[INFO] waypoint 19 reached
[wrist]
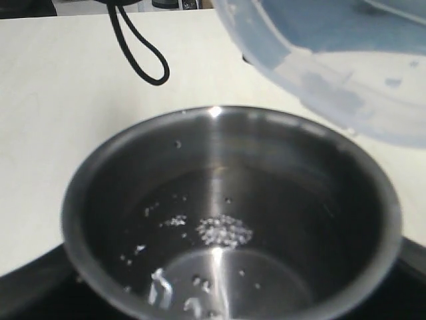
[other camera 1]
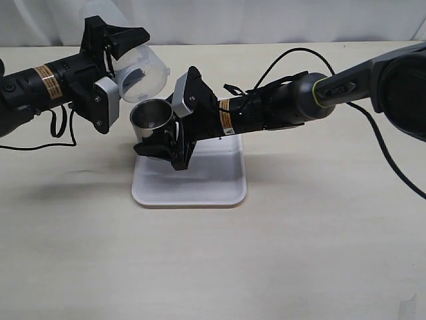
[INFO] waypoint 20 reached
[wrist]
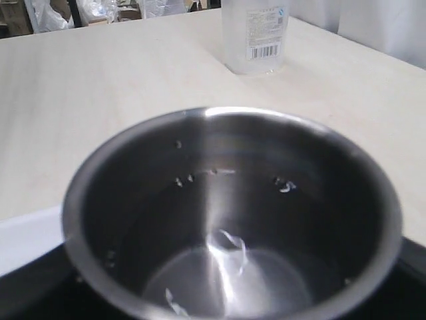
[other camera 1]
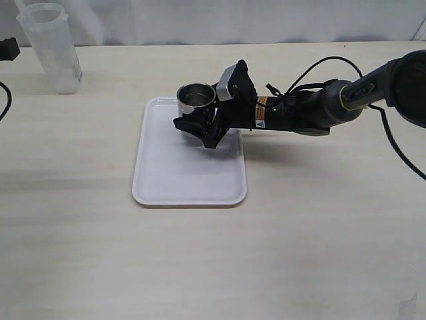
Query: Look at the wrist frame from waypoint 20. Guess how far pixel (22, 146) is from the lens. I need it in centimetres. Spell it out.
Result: Twenty-eight centimetres.
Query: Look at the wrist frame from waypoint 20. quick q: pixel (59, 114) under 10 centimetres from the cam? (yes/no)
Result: No.
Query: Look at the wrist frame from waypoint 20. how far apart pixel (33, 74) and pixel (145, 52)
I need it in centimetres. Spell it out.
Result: Fourteen centimetres.
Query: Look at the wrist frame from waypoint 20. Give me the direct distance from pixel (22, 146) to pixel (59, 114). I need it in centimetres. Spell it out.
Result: Five centimetres.
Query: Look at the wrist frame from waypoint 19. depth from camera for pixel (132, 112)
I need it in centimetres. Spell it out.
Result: Thirty-one centimetres.
